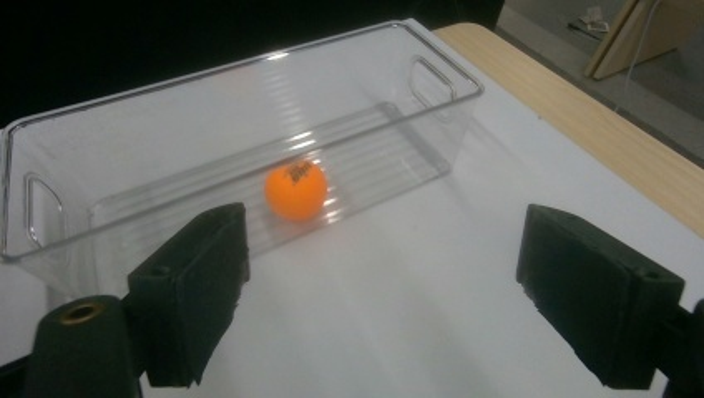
1. At what distance from the camera does point (45,24) appear, in mm? Digits only.
832
2. At what distance from the camera does point (317,208) appear, in mm? Digits only.
232
3. At what distance from the camera does point (288,378) appear, in mm? Digits only.
188
4. At what distance from the camera does point (621,179) appear, in mm? Digits only.
276
